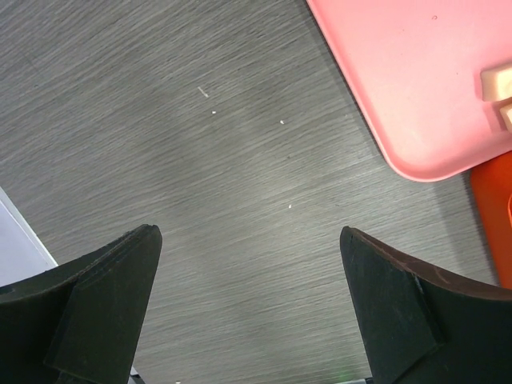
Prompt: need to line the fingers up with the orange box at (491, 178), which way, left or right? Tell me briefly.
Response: The lateral correction needed for the orange box at (491, 178) is to the right.

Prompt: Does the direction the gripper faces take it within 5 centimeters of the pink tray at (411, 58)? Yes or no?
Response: no

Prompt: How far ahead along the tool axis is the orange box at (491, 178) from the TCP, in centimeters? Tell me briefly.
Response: The axial distance from the jaws to the orange box at (491, 178) is 6 centimeters.

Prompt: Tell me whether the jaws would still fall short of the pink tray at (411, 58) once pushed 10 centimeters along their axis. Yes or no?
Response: yes

